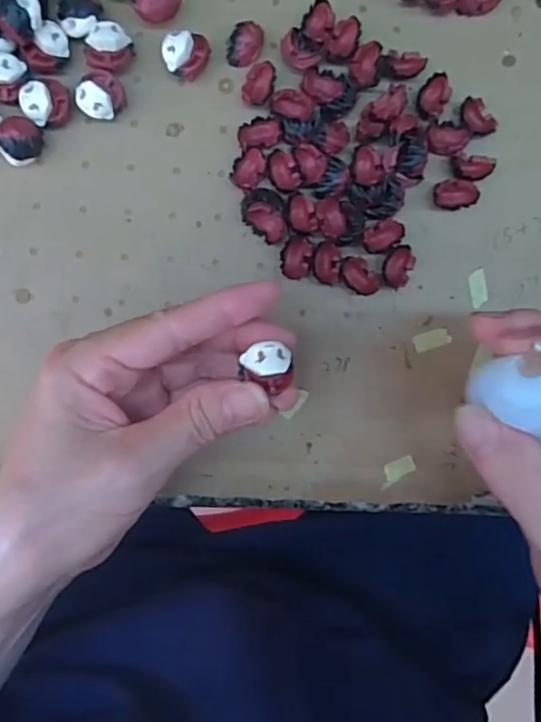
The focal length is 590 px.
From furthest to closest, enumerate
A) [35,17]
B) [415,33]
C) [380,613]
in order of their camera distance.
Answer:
[380,613] → [415,33] → [35,17]

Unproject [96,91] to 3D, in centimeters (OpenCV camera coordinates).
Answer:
(-7.4, -11.4, 23.9)

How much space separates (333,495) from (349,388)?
0.05 m

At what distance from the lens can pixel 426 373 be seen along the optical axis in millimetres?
268

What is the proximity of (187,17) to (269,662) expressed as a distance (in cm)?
31.0

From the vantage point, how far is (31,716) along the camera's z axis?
1.020 feet

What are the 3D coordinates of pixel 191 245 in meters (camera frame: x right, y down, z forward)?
(-0.035, -0.052, 0.259)

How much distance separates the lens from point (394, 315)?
0.874 ft

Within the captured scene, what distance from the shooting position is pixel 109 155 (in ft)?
0.84

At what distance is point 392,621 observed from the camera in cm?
40.8

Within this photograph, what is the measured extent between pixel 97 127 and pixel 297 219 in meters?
0.10

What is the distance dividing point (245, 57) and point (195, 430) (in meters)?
0.17

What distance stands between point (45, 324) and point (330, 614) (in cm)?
25.3

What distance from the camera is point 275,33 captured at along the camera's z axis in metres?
0.26

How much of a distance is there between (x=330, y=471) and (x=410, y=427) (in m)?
0.04

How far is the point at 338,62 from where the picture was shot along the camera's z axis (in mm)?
258

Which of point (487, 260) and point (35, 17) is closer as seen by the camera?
point (35, 17)

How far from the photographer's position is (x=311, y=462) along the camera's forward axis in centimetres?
26.8

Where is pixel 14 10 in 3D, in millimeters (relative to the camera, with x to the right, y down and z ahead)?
(-103, -141, 223)

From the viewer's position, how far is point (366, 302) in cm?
26.5

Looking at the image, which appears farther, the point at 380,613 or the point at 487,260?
the point at 380,613

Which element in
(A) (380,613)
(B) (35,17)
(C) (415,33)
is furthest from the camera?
(A) (380,613)

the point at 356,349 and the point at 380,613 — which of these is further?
the point at 380,613
